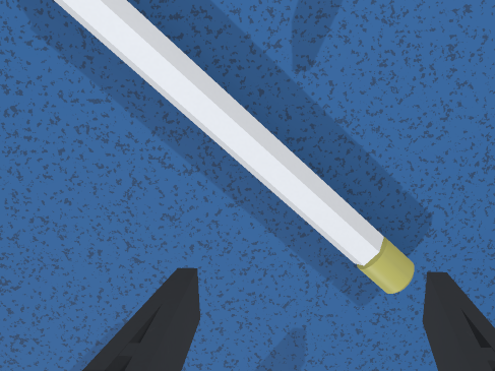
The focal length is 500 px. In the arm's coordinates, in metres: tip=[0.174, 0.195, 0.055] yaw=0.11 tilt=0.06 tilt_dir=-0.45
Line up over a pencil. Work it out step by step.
Pencil: pixel (206, 104)
Spot straight below the gripper: (307, 222)
Error right in the picture ≈ -0.023 m
Error up in the picture ≈ 0.033 m
Picture right, in the arm's axes = (cos(yaw), sin(yaw)) = (cos(0.11), sin(0.11)) = (0.994, 0.110)
Picture up, in the arm's axes = (-sin(yaw), cos(yaw)) = (-0.110, 0.994)
Move = error right * picture right + error up * picture up = -0.023 * (0.994, 0.110) + 0.033 * (-0.110, 0.994) = (-0.026, 0.030) m
Target = tip + move = (0.174, 0.195) + (-0.026, 0.030) = (0.148, 0.225) m
Distance to move = sqrt((-0.026)^2 + 0.030^2) = 0.040 m
Lined up already (within 0.02 m)? 0.040 >= 0.02, so no
